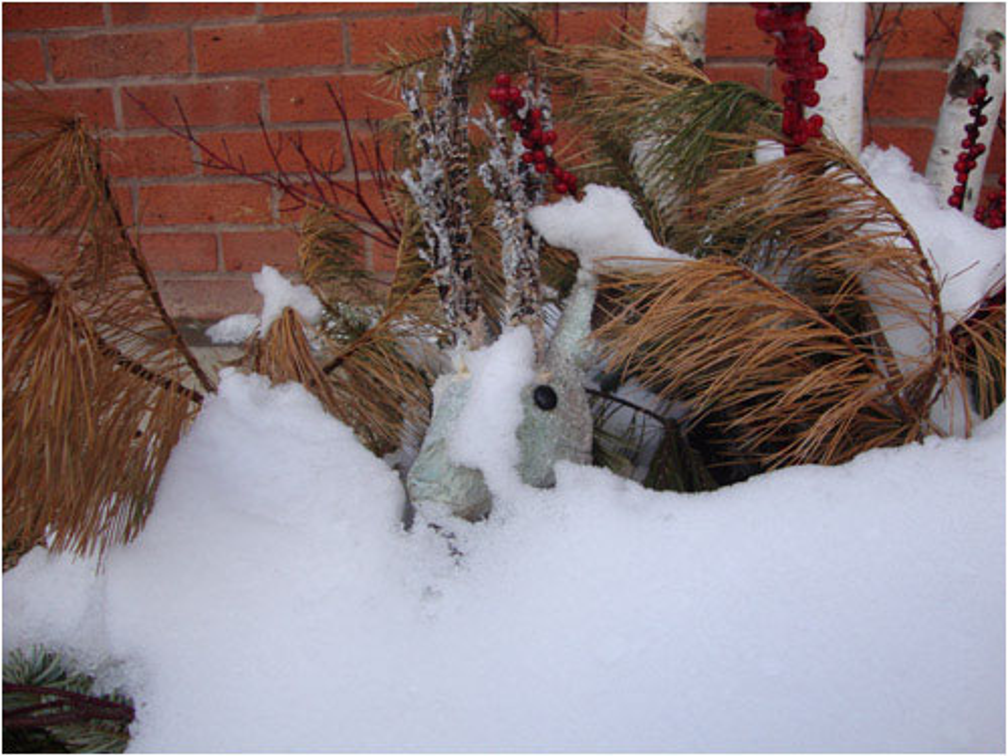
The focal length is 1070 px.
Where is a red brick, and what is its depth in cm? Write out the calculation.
Location: (269, 47)
Opposite edges: (196, 51), (341, 41)
Size in the image = √((341 - 196)² + (51 - 41)²) = 145 px
True size ≈ 19.4 cm
Distance = focal length × true size / size in the image = 1070 × 19.4 / 145 = 143.2 cm
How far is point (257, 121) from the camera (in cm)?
146.1
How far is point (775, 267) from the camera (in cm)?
73.7
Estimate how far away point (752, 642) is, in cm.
58.7
